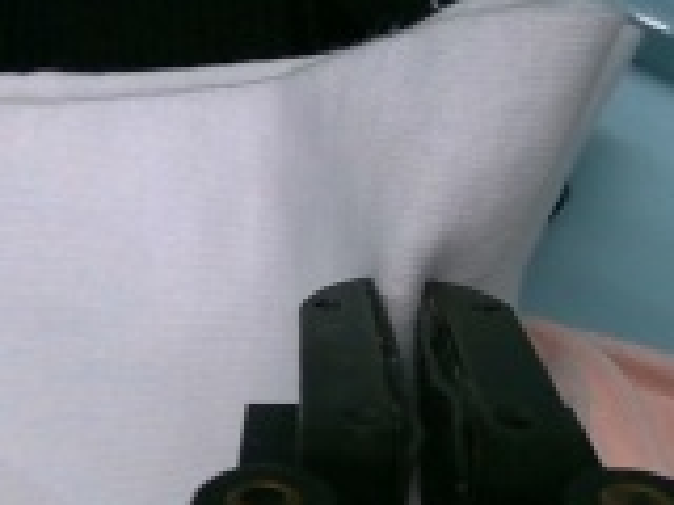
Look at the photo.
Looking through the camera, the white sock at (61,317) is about 14 cm away.
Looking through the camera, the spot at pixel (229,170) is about 14 cm away.
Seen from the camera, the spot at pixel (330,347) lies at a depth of 9 cm.
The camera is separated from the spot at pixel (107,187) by 14 cm.
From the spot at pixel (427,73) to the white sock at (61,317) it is 7 cm.
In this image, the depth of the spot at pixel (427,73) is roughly 12 cm.
